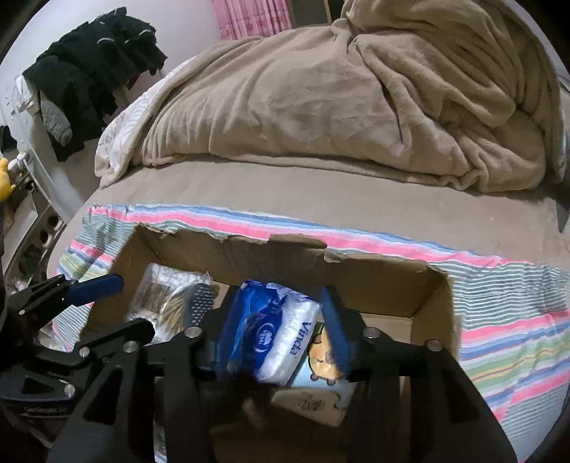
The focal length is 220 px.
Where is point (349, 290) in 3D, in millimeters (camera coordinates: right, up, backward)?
(44, -37, -136)

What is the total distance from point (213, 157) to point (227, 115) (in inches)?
4.56

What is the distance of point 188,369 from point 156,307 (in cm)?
11.8

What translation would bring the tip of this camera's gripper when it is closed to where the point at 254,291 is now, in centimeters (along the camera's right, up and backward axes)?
(-1.9, -0.2, -1.2)

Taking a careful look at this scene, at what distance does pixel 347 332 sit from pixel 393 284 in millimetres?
59

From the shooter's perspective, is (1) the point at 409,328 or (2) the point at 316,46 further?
(2) the point at 316,46

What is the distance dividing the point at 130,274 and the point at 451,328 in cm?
24.9

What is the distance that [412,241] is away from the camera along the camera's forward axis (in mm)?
187

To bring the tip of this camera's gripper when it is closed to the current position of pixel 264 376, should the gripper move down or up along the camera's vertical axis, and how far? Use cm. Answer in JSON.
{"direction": "down", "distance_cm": 4.3}

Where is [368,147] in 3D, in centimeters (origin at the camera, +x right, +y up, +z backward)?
(12.1, 12.0, -27.4)

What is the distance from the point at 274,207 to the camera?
291mm

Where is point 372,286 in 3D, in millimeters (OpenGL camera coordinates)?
(56, -33, -126)

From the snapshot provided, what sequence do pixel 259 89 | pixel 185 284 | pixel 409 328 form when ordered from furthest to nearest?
pixel 259 89
pixel 185 284
pixel 409 328

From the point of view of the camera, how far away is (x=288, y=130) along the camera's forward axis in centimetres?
30.7

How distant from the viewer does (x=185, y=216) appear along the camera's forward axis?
0.249 meters

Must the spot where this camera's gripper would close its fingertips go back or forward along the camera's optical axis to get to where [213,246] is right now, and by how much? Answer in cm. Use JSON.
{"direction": "forward", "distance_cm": 2.5}

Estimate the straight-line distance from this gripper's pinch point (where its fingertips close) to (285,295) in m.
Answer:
0.008

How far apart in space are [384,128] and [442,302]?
24.2cm

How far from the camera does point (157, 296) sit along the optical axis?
0.155m

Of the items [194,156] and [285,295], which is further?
[194,156]

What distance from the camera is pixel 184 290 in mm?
157

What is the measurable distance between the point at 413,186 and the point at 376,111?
0.392 ft

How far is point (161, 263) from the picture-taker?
208 mm

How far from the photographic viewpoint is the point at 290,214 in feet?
0.911

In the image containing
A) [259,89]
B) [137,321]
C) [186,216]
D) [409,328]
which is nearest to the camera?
[137,321]

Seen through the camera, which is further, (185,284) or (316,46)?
(316,46)

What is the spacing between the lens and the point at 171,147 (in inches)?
16.30
